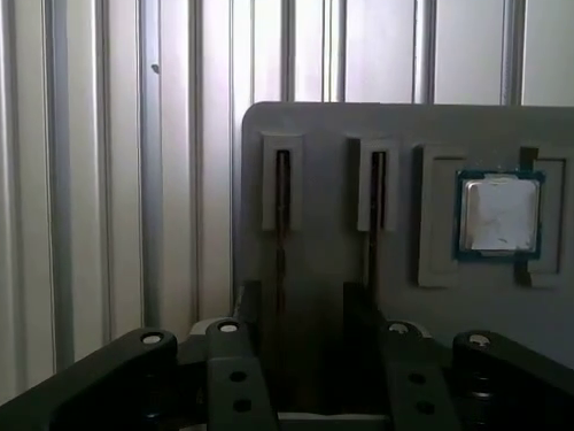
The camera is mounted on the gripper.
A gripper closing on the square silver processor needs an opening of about 3.2 centimetres.
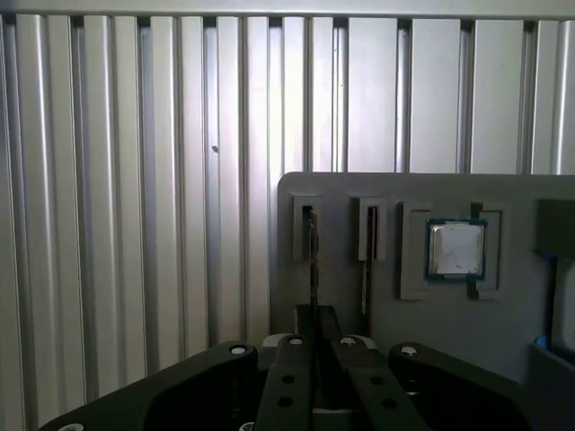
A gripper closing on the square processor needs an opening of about 3.4 centimetres.
